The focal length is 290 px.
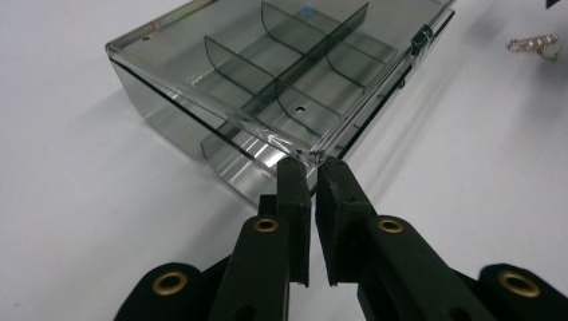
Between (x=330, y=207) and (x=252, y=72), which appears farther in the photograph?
(x=252, y=72)

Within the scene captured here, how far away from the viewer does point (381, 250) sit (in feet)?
0.204

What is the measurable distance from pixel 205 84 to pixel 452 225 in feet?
0.574

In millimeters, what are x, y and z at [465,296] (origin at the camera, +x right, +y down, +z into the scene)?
(31, 23, 49)

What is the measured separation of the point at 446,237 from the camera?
0.157 m

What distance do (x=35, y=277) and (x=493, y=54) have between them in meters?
0.350

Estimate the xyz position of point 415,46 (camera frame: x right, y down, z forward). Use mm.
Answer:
(75, -65, 164)

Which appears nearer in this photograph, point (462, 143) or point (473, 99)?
point (462, 143)

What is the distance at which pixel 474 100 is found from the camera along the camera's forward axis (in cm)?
21.8

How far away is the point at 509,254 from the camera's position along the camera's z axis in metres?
0.155

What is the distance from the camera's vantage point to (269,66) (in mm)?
216

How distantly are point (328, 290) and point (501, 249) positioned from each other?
0.099 metres

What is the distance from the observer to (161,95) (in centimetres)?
13.4

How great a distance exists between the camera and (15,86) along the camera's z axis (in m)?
0.187

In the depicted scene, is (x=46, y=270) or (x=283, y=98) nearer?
(x=46, y=270)

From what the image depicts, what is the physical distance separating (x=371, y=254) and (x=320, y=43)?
16.6 cm

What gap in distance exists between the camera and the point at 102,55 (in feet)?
0.688

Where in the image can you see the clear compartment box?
(268, 86)
